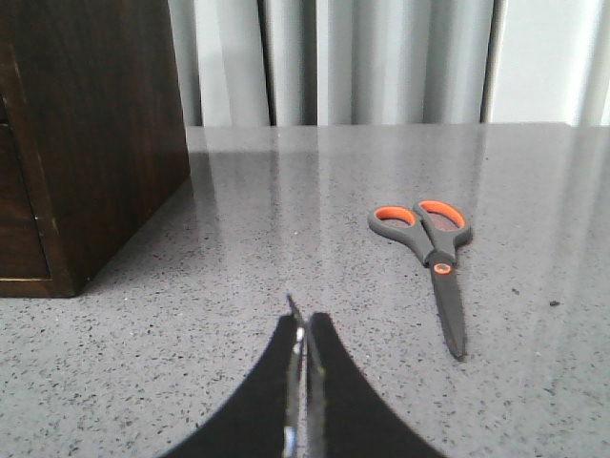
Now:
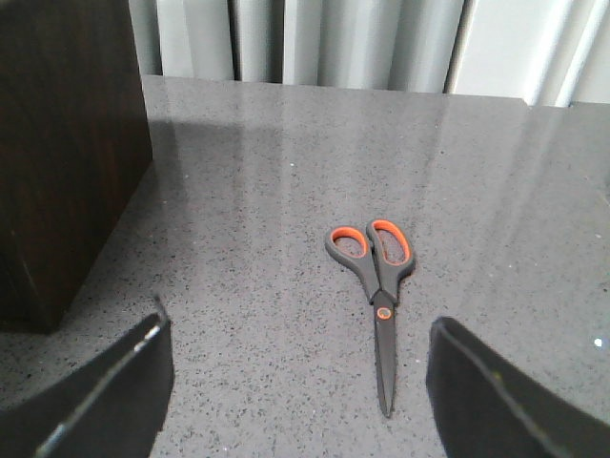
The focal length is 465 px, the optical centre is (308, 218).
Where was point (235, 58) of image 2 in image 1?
[271, 105]
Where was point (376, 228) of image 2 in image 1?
[424, 207]
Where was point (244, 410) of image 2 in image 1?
hidden
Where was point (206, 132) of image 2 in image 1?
[243, 157]
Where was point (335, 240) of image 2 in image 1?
[380, 222]
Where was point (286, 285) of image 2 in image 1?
[328, 255]
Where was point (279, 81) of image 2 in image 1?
[314, 124]
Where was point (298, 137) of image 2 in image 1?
[335, 156]
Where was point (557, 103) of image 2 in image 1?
[602, 123]
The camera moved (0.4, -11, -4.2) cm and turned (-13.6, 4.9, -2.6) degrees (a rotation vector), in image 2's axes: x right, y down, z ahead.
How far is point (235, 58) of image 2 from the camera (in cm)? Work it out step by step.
Same point in image 1: (271, 105)
Lens distortion: small
With the camera's turn undone = (271, 105) rotated by (13.6, -4.9, 2.6) degrees = (233, -26)
Parallax in y = -26 - 58 = -84 px
Pixels from centre = -26 - 218 = -244 px
Depth = (focal length · move down - pixels from centre · move ahead) / parallax = (465 · (-11) - (-244) · (-4.2)) / (-84) = (-5115 - 1024.8) / (-84) = -6139.8 / (-84) = 73.1 cm
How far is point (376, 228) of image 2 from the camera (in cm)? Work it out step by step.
Same point in image 1: (424, 207)
Lens distortion: small
With the camera's turn undone = (424, 207) rotated by (13.6, -4.9, 2.6) degrees = (388, 100)
Parallax in y = 100 - 228 = -128 px
Pixels from centre = 100 - 218 = -118 px
Depth = (focal length · move down - pixels from centre · move ahead) / parallax = (465 · (-11) - (-118) · (-4.2)) / (-128) = (-5115 - 495.6) / (-128) = -5610.6 / (-128) = 43.8 cm
